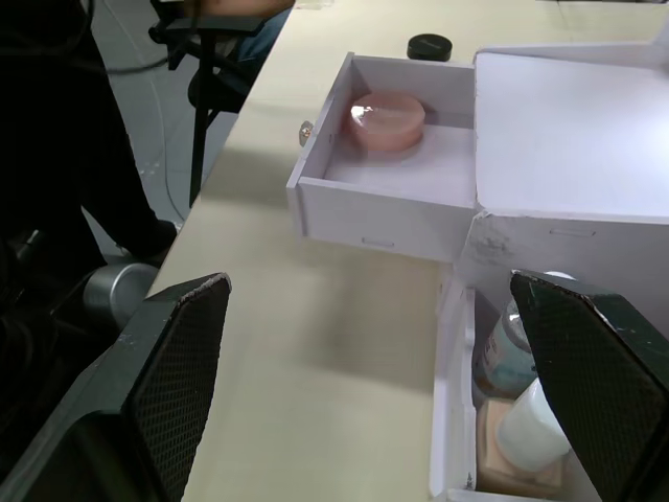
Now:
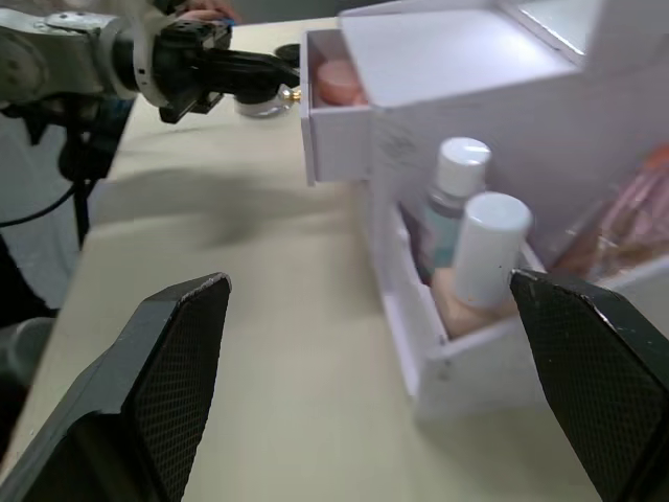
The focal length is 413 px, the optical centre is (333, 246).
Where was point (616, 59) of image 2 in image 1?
out of view
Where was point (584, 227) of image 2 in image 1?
out of view
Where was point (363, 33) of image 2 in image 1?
[499, 86]
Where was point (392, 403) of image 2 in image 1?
[412, 486]
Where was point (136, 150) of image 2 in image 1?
[248, 131]
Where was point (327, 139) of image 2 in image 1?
[418, 221]
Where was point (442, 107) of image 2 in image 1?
[551, 225]
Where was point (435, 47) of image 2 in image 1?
[572, 128]
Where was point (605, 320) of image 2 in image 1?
on the gripper
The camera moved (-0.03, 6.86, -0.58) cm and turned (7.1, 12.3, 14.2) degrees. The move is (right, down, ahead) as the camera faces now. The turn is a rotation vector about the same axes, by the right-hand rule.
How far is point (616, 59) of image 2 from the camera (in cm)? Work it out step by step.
In image 1: out of view, so can't triangulate
Depth by eye ~ 20.7 cm
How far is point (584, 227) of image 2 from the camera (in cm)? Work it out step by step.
In image 1: out of view, so can't triangulate
Depth by eye ~ 26.3 cm
